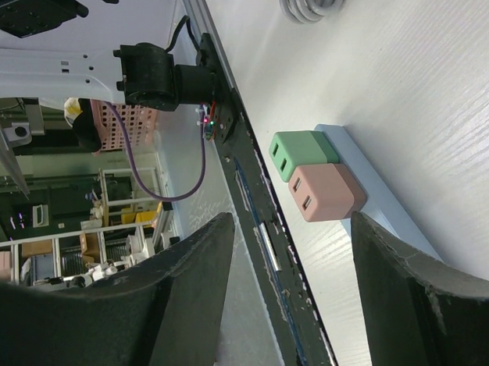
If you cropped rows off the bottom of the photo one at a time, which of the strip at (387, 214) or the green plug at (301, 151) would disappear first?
the strip
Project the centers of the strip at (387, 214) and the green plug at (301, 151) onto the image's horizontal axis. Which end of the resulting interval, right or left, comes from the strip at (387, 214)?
right
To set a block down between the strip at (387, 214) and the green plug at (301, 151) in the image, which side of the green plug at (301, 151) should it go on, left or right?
right
